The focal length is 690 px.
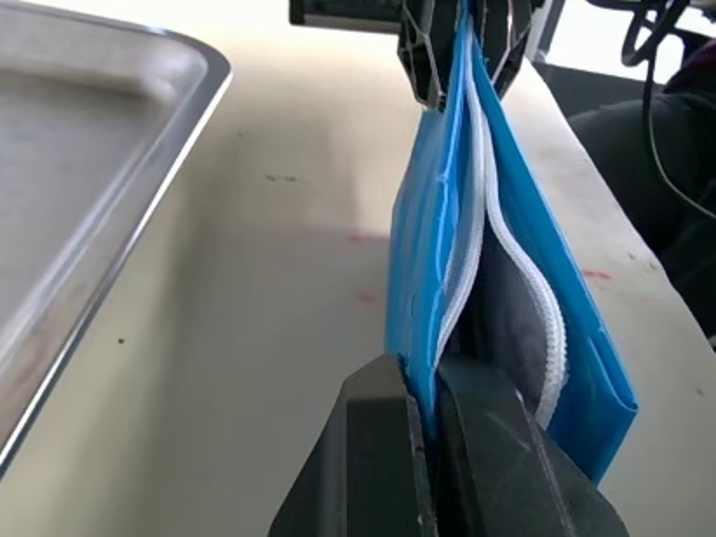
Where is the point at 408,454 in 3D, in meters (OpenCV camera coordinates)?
(0.005, 0.018, 0.068)

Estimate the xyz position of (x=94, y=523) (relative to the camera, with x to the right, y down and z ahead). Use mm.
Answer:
(-55, 53, 140)

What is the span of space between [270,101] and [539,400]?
0.266 meters

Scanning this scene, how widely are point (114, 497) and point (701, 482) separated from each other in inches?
5.83

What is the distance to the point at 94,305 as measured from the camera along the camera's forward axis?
16.2 cm

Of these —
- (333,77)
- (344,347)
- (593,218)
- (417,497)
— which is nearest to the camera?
(417,497)

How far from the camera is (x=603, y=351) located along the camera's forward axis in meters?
0.086

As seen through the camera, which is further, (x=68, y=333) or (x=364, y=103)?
(x=364, y=103)

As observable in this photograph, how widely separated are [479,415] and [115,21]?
0.306m

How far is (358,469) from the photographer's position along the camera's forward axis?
66 mm

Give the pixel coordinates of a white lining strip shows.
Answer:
(479, 236)

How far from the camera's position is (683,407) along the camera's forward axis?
20.5 centimetres

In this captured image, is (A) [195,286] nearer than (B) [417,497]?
No

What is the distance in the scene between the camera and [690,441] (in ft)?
0.631

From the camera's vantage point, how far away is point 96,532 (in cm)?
13.8

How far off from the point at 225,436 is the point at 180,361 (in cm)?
2.8

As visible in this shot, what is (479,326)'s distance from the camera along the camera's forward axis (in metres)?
0.110

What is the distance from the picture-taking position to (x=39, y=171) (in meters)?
0.252
